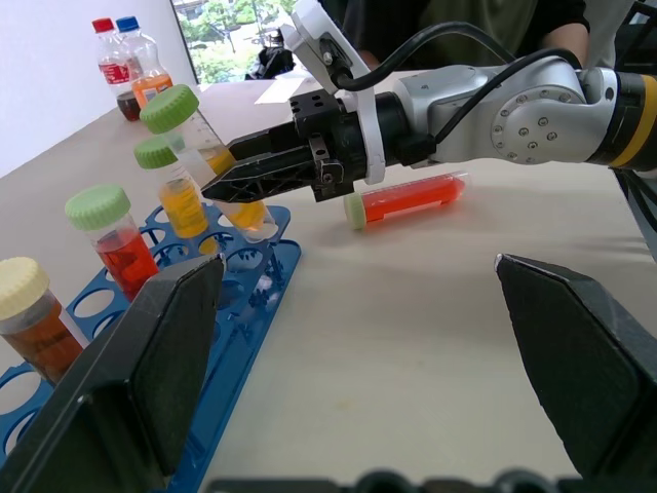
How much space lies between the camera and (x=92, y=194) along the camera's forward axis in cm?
24.2

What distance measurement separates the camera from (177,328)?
0.233 feet

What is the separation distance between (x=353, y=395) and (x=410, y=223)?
0.594ft

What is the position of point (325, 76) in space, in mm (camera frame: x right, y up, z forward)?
(-2, 112, 262)

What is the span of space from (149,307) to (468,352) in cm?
23.6

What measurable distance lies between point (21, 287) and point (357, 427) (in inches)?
7.51

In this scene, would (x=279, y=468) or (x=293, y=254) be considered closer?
(x=279, y=468)

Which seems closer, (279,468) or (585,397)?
(585,397)

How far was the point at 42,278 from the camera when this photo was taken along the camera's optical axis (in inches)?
7.87

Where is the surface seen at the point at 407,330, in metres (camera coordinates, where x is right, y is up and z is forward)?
(0.055, -0.058, 0.286)

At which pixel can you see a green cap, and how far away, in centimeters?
(355, 211), 36.3 centimeters

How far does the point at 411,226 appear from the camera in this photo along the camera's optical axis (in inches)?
14.76

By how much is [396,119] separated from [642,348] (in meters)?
0.224

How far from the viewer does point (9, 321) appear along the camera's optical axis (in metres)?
0.189

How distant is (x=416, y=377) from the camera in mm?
256

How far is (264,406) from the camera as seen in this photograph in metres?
0.259

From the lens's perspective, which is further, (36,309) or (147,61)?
(147,61)

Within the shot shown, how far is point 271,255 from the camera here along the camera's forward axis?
298 mm
